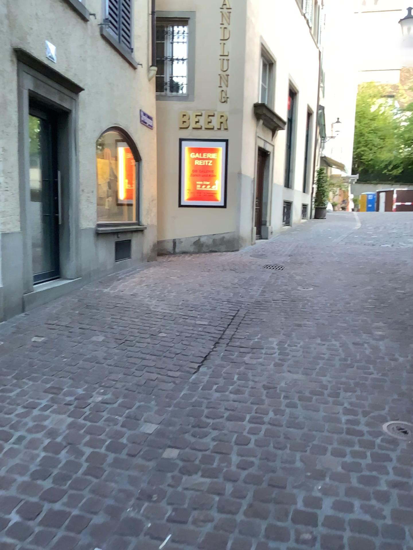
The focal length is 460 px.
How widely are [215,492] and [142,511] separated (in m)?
0.33

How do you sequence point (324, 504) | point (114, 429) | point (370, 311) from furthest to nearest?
point (370, 311) > point (114, 429) > point (324, 504)

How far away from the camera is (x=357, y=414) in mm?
2674

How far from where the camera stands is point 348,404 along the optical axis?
2812 millimetres

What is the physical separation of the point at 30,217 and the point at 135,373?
2.26m

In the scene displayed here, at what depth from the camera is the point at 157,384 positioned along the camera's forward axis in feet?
10.1

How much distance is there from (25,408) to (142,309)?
2256mm

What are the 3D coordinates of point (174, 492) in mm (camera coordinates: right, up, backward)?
(-138, -979, -2006)

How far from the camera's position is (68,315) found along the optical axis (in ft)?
14.6

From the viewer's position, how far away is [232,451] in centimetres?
232

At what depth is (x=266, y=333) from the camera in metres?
4.22

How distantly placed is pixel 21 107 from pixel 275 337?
3107 mm

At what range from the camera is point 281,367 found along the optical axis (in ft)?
11.2

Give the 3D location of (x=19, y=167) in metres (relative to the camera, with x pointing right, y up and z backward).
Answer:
(-1.71, 0.93, -4.19)

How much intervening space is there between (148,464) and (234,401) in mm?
810

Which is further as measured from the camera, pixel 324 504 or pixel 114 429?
pixel 114 429

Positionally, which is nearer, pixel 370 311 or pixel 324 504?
pixel 324 504

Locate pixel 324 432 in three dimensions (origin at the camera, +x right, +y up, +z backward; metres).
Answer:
(0.65, -0.89, -2.49)

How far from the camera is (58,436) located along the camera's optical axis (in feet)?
7.82

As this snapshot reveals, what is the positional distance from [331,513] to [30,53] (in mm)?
4379

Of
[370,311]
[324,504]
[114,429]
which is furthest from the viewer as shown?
[370,311]

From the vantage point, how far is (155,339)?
13.0 feet
